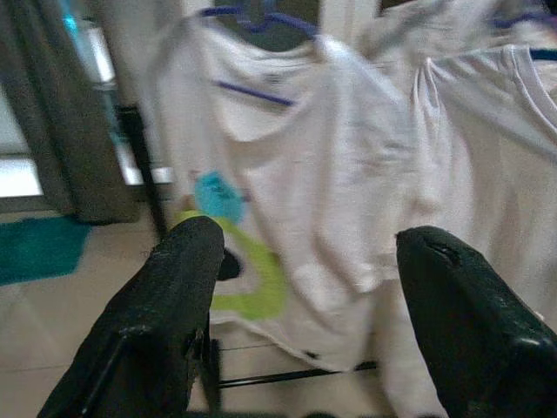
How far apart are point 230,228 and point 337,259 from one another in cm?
19.5

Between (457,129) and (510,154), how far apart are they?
85 millimetres

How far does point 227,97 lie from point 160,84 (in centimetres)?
10.1

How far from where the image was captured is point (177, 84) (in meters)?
0.423

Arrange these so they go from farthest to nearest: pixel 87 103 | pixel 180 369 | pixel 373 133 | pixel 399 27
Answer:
1. pixel 87 103
2. pixel 399 27
3. pixel 373 133
4. pixel 180 369

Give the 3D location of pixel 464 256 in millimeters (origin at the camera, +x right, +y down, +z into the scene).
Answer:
(40, 10, 77)

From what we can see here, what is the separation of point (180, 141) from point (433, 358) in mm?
440

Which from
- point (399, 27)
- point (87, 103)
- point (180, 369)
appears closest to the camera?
point (180, 369)

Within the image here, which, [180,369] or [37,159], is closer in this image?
[180,369]

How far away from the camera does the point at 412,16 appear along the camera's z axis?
0.406 metres

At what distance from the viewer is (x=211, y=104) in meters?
0.404

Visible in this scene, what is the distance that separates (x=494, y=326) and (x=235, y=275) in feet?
1.891

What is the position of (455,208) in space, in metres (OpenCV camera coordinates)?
(0.204, -0.003, 0.415)

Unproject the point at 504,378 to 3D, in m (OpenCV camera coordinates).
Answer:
(0.038, 0.029, 0.060)

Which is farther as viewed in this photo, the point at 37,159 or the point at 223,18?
the point at 37,159

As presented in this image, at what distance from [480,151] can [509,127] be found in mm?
43

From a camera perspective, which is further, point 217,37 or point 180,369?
point 217,37

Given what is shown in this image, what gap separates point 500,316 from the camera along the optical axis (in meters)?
0.062

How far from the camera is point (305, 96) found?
340 mm

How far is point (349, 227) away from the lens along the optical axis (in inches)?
14.94

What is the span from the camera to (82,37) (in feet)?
3.466

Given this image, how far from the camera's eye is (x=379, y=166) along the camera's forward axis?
0.335 meters

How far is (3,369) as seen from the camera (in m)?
0.928
